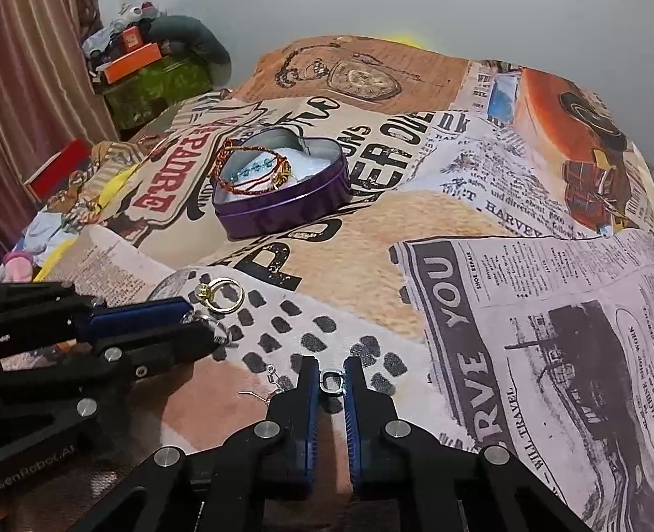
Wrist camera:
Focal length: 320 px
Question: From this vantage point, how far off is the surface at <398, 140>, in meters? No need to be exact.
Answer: 0.28 meters

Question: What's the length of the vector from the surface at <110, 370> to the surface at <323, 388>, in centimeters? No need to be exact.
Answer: 8 centimeters

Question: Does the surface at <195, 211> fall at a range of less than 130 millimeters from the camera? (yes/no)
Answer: no

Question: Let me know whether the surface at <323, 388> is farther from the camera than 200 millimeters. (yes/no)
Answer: no

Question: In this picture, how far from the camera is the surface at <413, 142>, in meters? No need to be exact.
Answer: 0.29 meters

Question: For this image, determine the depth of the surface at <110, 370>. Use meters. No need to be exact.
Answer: 0.09 meters

